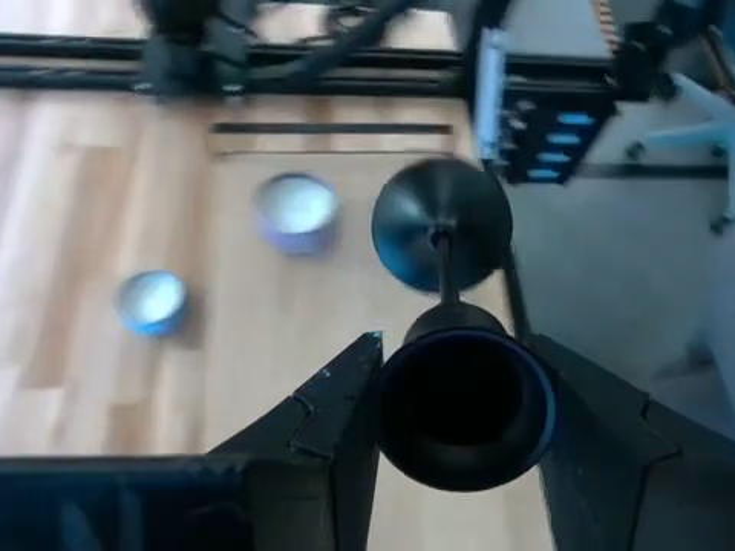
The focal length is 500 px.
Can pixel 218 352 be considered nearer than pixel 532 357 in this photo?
No

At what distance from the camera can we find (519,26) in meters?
0.696

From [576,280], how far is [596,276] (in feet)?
0.261

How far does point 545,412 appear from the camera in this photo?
0.280 feet

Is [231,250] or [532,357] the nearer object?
[532,357]

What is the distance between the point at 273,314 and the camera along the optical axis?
0.376 m

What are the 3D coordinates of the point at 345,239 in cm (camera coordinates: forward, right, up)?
(41.2, -1.7, 2.9)

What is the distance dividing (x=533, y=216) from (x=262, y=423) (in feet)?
5.897

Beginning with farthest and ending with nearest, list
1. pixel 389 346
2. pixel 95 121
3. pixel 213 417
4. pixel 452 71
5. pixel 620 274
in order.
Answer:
pixel 620 274
pixel 452 71
pixel 95 121
pixel 389 346
pixel 213 417

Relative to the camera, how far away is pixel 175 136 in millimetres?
637

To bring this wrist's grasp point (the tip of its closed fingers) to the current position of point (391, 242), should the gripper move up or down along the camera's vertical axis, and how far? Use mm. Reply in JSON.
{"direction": "up", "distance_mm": 36}

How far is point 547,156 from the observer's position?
810 millimetres

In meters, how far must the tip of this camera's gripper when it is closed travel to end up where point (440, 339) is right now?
0.021

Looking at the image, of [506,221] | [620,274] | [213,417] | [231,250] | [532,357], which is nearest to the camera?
[532,357]

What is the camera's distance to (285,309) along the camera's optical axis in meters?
0.379

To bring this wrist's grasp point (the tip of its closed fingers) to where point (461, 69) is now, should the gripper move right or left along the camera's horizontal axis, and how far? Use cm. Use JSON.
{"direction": "right", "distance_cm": 11.2}

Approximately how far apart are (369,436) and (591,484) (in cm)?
3.6

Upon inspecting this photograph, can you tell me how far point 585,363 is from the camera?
0.280 feet

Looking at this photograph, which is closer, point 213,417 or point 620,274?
point 213,417

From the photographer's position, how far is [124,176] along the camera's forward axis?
60.4 cm

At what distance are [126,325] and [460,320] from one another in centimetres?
50.0

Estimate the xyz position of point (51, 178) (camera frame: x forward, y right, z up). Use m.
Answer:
(0.595, -0.361, 0.111)

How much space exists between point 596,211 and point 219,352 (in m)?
1.726

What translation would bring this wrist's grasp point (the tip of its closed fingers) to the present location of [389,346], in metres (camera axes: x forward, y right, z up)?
(0.261, -0.002, -0.033)

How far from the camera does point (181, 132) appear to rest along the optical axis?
642 millimetres

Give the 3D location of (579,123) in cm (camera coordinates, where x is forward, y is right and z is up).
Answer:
(74.2, 32.8, 23.6)

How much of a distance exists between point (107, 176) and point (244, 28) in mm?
267
